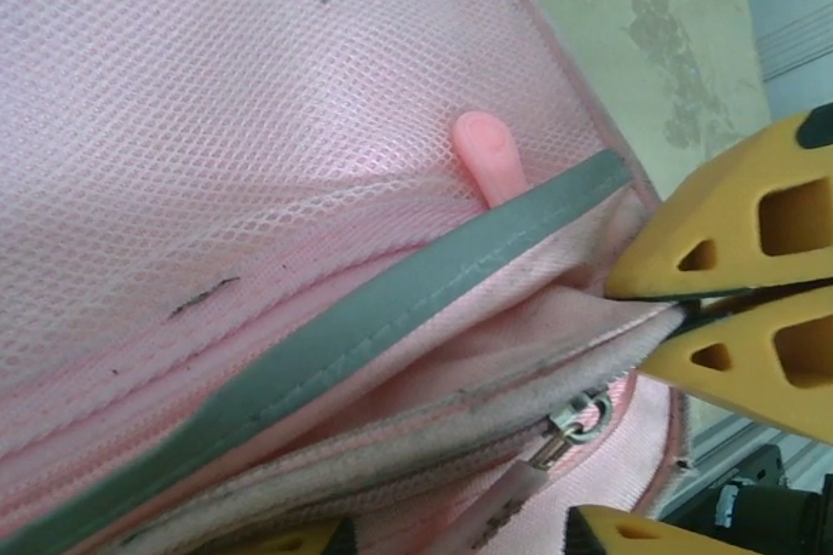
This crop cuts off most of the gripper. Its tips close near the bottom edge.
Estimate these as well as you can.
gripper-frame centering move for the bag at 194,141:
left: 1.9 inches and up: 2.3 inches
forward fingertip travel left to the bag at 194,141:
1.5 inches
